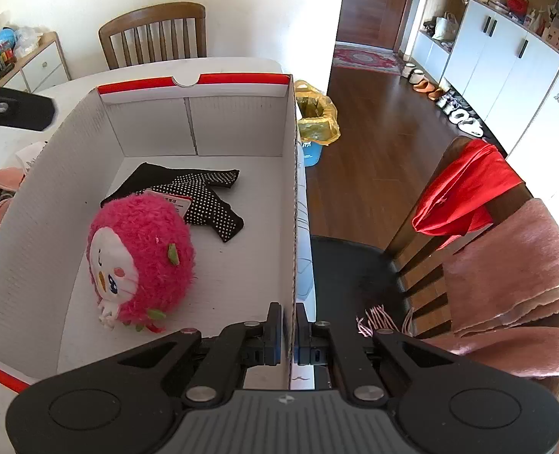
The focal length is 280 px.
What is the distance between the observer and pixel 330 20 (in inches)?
37.47

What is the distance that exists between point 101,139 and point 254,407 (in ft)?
0.985

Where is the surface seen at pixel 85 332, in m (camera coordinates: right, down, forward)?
(-0.166, 0.087, 0.188)

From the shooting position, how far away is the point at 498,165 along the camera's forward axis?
30.1 cm

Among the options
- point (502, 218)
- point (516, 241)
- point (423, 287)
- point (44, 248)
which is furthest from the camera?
point (423, 287)

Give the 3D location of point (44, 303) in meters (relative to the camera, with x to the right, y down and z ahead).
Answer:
(-0.198, 0.060, 0.171)

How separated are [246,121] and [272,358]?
233mm

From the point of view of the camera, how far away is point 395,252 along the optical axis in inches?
23.17

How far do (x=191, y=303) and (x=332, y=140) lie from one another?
1.136 meters

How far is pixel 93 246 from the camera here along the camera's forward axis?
6.24 inches

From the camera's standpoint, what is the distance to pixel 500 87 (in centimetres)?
125.1

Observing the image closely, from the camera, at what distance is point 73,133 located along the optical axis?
0.202m

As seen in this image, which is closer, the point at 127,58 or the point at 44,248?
the point at 44,248

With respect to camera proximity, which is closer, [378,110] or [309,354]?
[309,354]

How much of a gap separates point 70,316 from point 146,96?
217 millimetres

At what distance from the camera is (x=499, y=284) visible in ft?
0.925

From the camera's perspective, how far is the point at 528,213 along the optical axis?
0.835 ft
